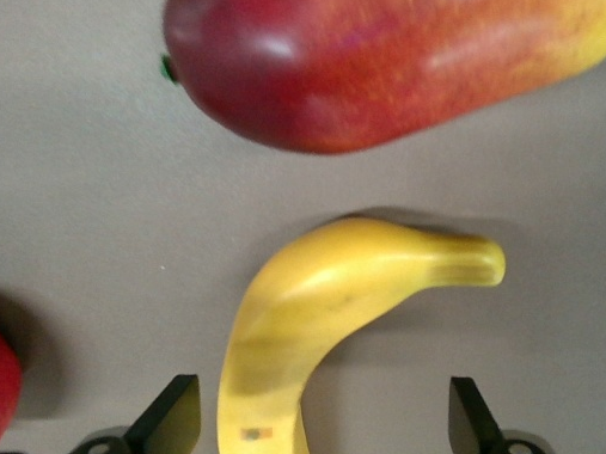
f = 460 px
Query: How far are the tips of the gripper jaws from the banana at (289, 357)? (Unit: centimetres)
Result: 2.2 centimetres
